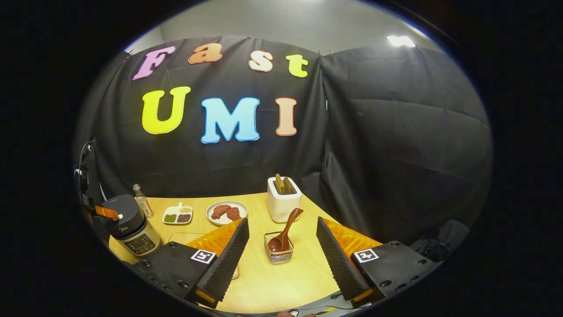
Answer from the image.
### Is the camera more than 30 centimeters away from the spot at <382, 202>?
Yes

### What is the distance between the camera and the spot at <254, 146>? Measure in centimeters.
Maybe 89.9 centimeters.

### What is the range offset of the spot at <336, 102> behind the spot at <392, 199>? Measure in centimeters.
Approximately 31.3 centimeters.

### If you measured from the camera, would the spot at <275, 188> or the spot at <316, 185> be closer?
The spot at <275, 188> is nearer the lens.

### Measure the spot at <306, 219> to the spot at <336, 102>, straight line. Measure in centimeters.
About 98.0 centimeters apart.

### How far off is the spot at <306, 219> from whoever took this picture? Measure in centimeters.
Around 61.2 centimeters.

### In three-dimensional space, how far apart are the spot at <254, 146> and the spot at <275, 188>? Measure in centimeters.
It comes to 40.9 centimeters.

